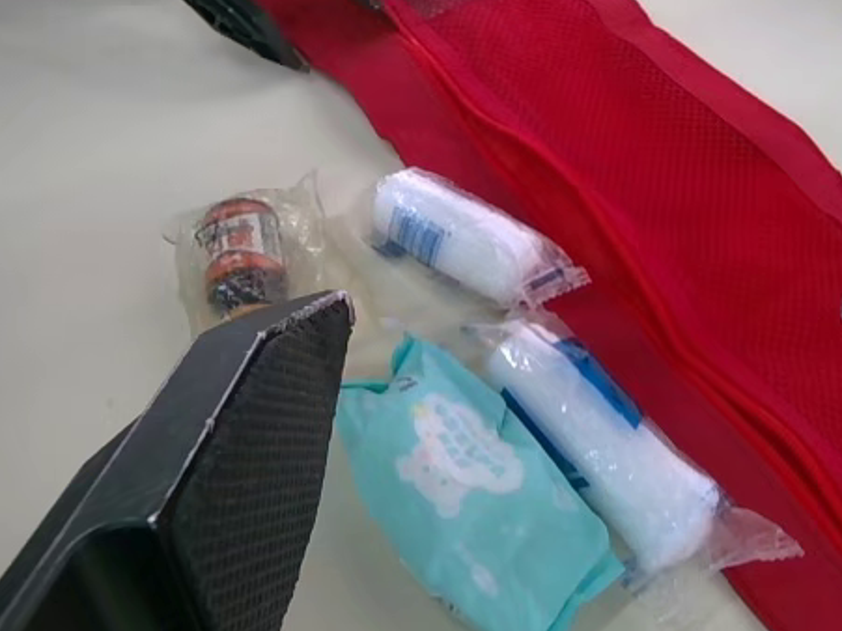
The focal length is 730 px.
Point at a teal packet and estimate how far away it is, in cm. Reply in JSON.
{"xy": [488, 525], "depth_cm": 20.0}
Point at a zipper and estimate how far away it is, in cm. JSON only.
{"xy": [814, 490], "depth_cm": 23.8}
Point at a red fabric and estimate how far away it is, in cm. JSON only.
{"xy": [516, 77], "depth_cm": 35.7}
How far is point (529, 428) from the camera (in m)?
0.226
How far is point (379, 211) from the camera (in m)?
0.284
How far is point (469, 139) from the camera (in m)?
0.326
